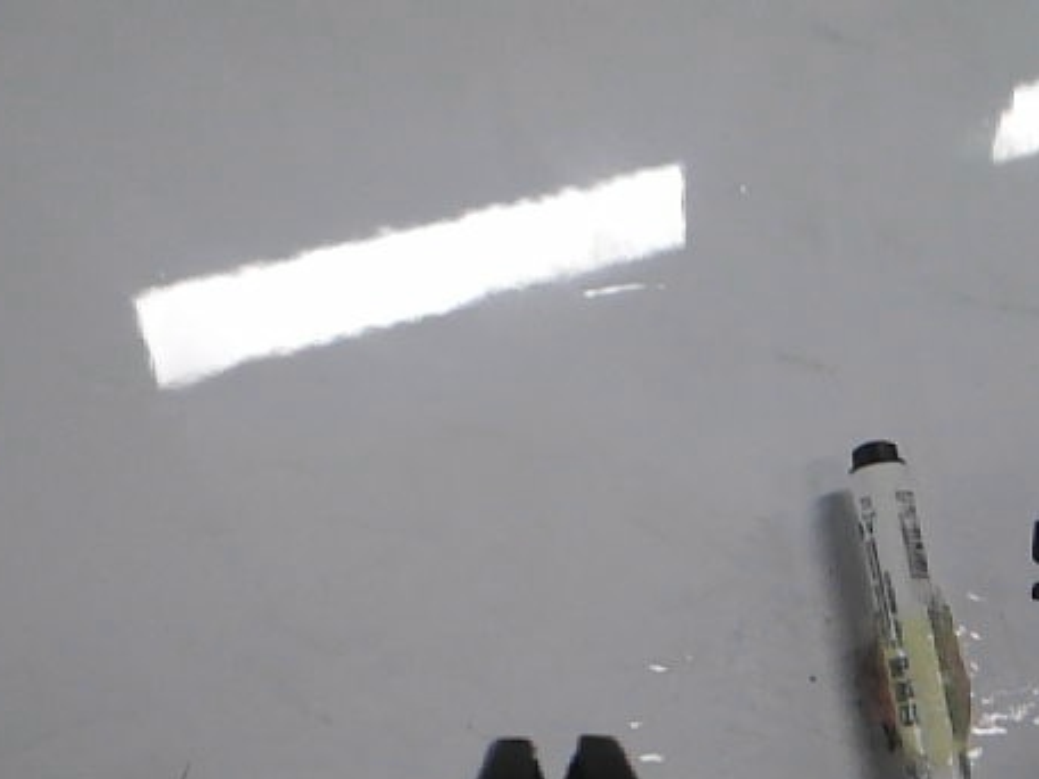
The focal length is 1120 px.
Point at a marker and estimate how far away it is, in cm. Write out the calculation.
Location: (919, 659)
Edges: (883, 690), (966, 678)
Span in pixels = √((966 - 883)² + (690 - 678)²) = 84 px
Physical span ≈ 2.5 cm
Distance from the camera = focal length · physical span / span in pixels = 1120 · 2.5 / 84 = 33.3 cm
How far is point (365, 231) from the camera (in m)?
0.317
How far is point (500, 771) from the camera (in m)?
0.101
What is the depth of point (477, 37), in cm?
34.3
